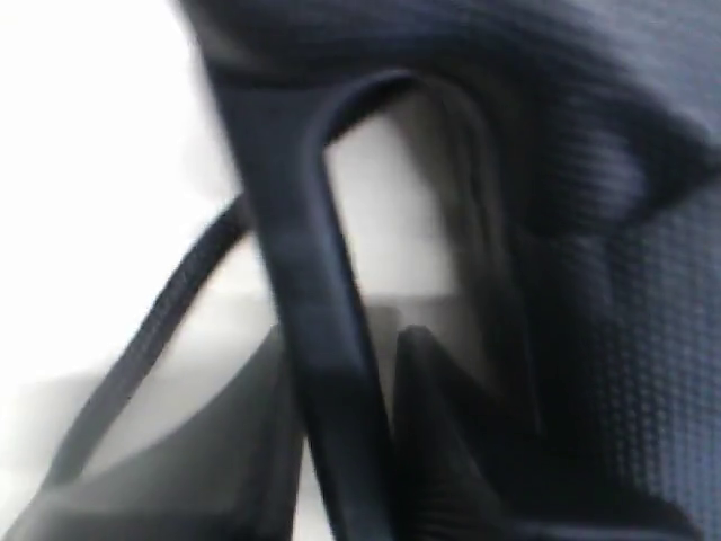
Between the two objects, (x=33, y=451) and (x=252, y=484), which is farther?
(x=33, y=451)

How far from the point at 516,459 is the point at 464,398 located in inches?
0.69

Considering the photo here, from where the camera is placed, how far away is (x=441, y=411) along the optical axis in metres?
0.082

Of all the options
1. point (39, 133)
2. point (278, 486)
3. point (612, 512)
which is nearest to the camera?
point (612, 512)

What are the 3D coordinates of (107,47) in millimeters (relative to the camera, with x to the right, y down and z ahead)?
(-54, -43, 121)

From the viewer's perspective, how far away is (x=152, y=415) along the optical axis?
140mm

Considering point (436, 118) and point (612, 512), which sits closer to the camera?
point (612, 512)

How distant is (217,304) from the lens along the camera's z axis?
0.136 metres

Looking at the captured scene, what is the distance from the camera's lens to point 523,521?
0.171 feet

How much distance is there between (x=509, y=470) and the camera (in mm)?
65

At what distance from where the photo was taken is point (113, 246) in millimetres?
131

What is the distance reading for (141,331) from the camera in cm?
13.5

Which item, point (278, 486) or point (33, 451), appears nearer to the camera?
point (278, 486)

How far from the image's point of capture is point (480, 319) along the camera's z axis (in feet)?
0.462

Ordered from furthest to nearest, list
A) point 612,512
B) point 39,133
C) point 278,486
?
1. point 39,133
2. point 278,486
3. point 612,512

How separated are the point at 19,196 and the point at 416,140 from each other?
9.1cm

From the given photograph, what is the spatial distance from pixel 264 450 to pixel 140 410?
0.083m

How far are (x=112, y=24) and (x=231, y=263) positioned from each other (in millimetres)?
58

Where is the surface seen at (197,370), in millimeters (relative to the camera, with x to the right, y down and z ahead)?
(-40, 31, 139)

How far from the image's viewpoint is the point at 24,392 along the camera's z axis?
0.136m

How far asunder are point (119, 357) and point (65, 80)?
0.065 metres

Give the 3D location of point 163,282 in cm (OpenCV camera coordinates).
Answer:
(-4.7, 0.9, 13.3)

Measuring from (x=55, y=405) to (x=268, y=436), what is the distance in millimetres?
89
